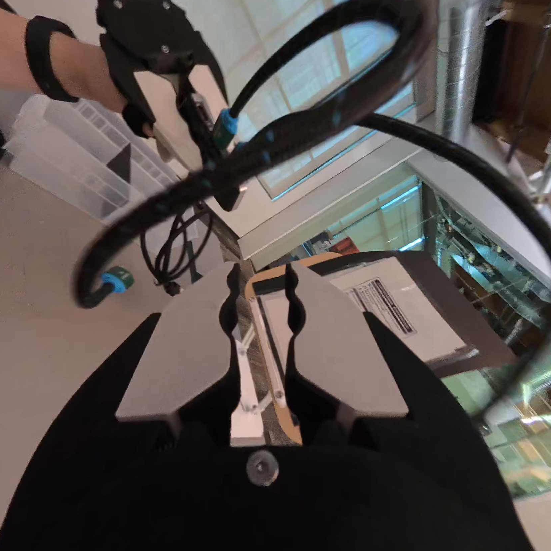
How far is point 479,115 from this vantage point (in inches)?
128.16

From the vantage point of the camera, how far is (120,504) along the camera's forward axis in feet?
0.14

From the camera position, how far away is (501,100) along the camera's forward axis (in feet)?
10.17

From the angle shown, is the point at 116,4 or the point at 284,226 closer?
the point at 116,4

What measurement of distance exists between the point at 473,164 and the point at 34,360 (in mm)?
397

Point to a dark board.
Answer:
[444,301]

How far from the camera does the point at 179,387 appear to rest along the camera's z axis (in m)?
0.07

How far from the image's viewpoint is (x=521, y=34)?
2.53 m

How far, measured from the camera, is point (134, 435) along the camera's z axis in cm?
5.7

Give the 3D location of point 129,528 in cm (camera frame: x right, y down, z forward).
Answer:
(-2.4, 4.1, 4.1)

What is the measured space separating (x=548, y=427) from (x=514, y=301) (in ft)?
5.46

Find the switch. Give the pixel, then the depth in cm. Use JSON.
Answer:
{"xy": [204, 126], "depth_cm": 22.5}

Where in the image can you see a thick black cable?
[293, 140]

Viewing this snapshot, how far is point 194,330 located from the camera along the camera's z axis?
86mm

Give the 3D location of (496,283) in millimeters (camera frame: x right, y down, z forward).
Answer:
(3019, 122, 3823)

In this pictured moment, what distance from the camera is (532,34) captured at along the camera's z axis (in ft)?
8.05

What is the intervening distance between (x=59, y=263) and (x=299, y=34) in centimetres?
40.1

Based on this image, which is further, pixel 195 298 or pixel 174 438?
pixel 195 298

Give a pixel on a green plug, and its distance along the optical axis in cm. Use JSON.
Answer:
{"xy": [117, 279], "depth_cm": 39.3}

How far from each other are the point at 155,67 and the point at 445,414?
299 mm
